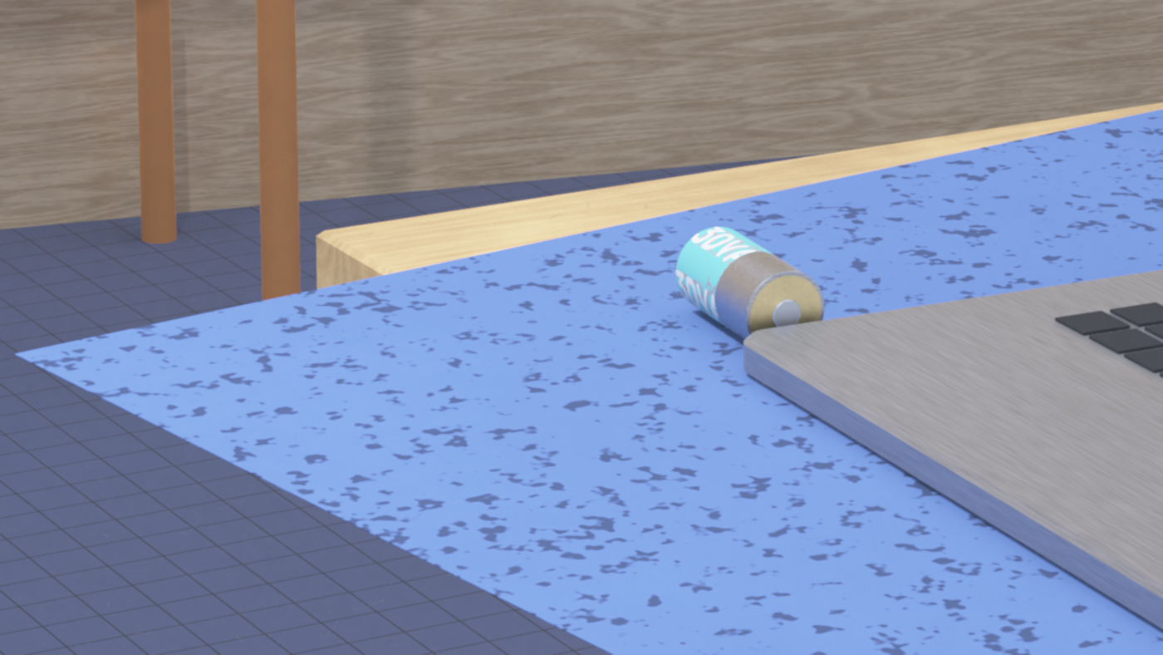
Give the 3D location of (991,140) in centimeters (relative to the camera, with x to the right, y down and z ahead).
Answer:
(14.2, -6.4, 158.9)

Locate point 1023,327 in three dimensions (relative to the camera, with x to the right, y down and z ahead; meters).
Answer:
(0.130, 0.000, 1.351)

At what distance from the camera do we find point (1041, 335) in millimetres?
1344

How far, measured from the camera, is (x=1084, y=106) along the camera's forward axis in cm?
399.2

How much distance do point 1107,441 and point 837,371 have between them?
3.65 inches

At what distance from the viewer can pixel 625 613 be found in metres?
1.166

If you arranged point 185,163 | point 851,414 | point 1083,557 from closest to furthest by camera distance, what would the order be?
point 1083,557 → point 851,414 → point 185,163

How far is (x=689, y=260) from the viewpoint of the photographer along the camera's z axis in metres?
1.391

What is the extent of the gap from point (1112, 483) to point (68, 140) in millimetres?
2550

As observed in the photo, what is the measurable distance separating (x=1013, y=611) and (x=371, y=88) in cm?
263.7

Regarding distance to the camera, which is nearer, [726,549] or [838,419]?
[726,549]

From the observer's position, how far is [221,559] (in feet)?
9.835

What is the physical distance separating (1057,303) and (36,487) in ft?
6.013

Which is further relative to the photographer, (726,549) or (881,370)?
(881,370)

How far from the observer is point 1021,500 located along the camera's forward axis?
1.210 metres

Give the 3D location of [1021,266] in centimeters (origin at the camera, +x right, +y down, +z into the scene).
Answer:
(13.9, -1.9, 144.9)

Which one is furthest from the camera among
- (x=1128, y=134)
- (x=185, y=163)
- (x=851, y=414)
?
(x=185, y=163)

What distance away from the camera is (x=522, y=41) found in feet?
12.485

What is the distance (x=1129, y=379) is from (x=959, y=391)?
0.166ft

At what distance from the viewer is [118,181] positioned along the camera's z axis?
372.8cm

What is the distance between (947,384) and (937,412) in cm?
2.5

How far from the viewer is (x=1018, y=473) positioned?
1.230 meters
